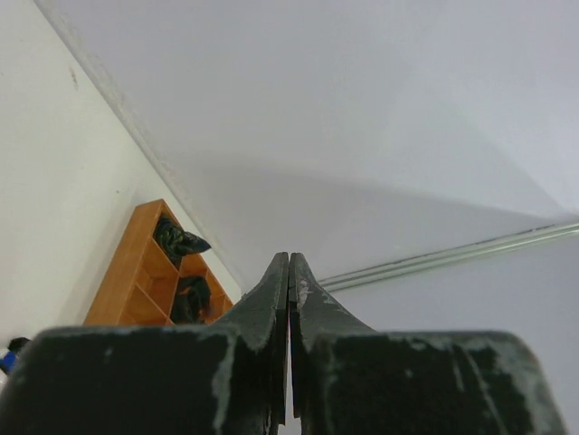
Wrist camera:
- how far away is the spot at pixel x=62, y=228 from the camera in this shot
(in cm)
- That's 40.9 centimetres.
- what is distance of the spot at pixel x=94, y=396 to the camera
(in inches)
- The camera is 1.2 inches from the spot at pixel x=94, y=396.
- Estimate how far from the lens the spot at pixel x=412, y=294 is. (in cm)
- Around 91.4 centimetres.
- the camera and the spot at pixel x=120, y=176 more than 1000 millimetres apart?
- No.
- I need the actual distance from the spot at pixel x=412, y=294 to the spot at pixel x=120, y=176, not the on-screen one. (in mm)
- Somewhere around 733 millimetres.
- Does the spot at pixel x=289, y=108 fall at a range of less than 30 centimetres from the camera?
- No.
